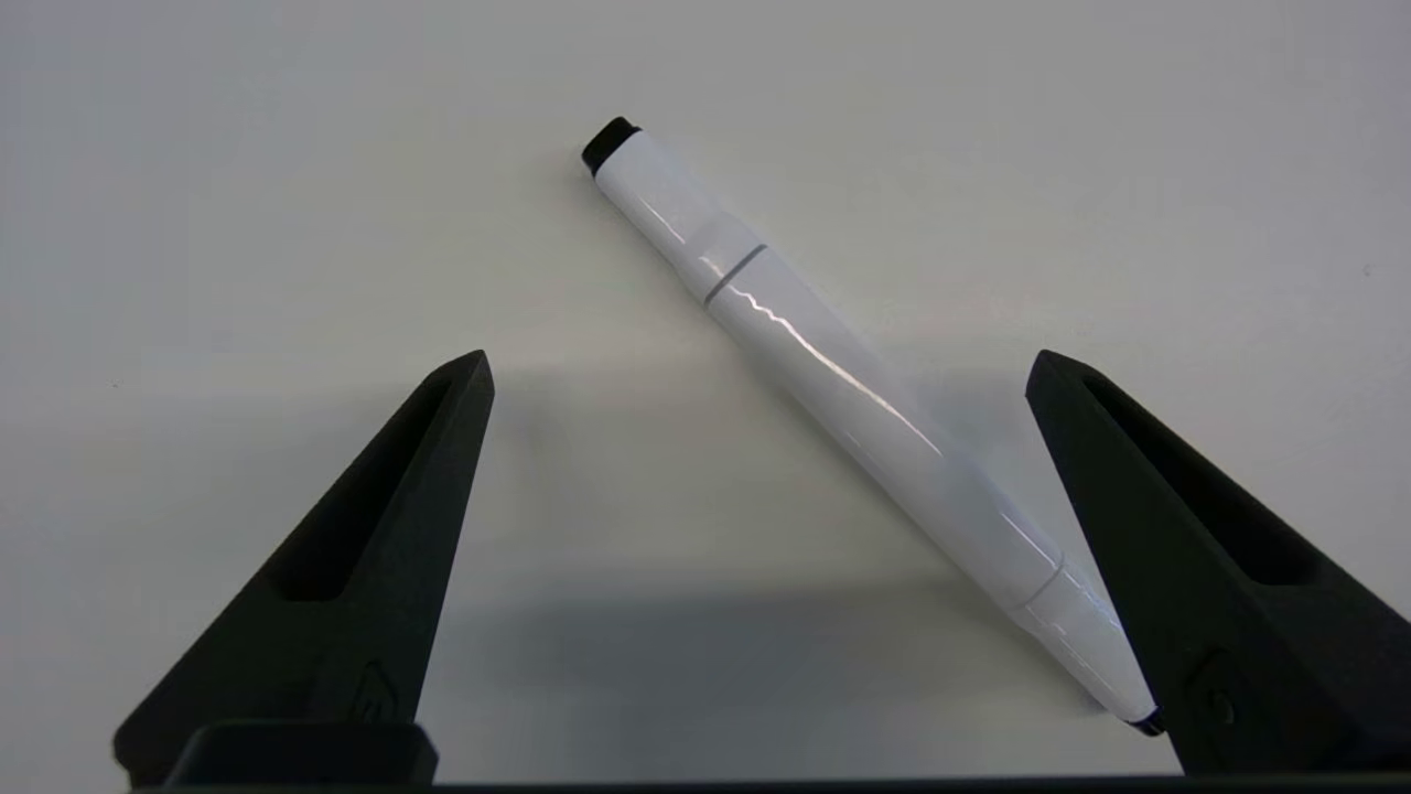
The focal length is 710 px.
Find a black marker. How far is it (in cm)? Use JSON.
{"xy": [837, 387], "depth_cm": 13.5}
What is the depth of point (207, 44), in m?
0.15
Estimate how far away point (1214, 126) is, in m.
0.15
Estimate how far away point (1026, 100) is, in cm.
15.0
